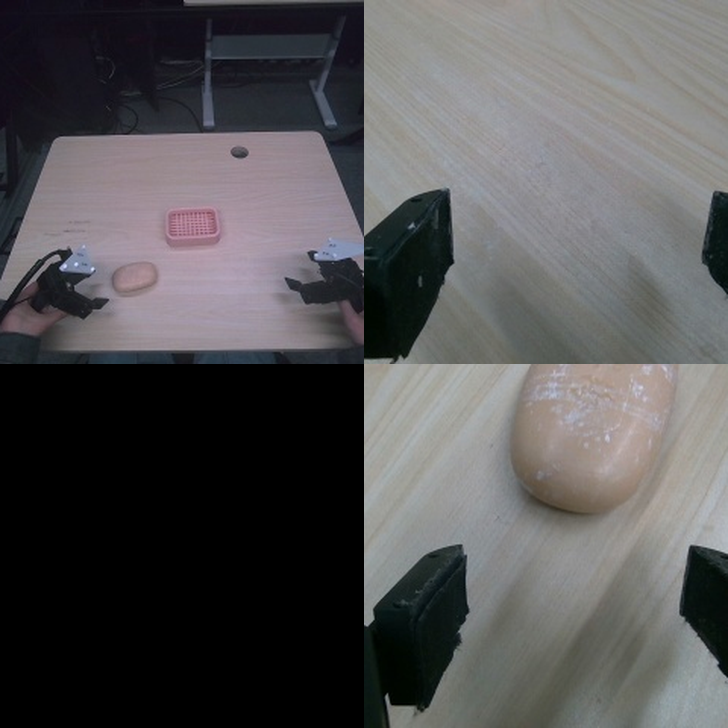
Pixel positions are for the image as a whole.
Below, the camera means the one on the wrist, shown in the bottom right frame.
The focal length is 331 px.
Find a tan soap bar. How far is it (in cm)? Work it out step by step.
Location: (592, 428)
Opposite edges: (512, 438), (661, 438)
Span in pixels = 661 - 512 = 149 px
Actual span ~ 5.6 cm
Distance from the camera = focal length * actual span / span in pixels = 331 * 5.6 / 149 = 12.4 cm
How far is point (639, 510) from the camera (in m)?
0.136
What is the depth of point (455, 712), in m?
0.122
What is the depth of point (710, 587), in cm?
8.4
